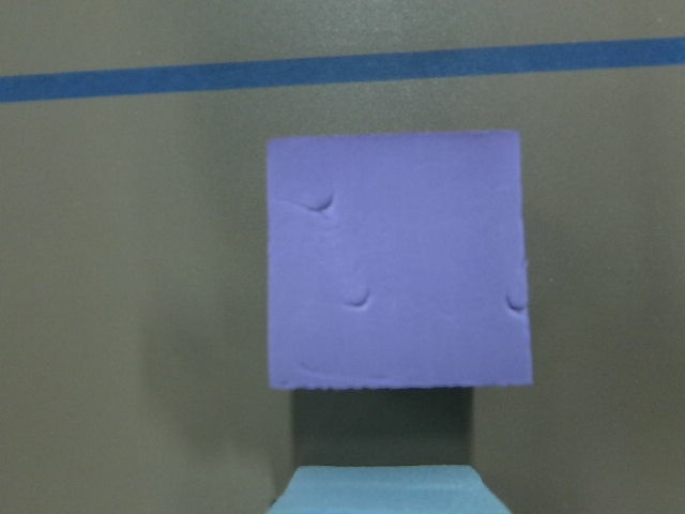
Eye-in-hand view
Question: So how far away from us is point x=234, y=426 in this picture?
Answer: 177 millimeters

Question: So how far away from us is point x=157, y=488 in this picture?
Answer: 176 millimeters

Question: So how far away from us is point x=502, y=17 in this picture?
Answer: 181 millimeters

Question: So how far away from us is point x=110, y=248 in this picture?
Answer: 182 millimeters

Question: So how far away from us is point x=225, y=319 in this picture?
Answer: 179 millimeters

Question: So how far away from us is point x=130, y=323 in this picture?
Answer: 180 millimeters

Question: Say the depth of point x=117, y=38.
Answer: 187 millimeters

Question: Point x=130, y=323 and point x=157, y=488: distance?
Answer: 60 millimeters

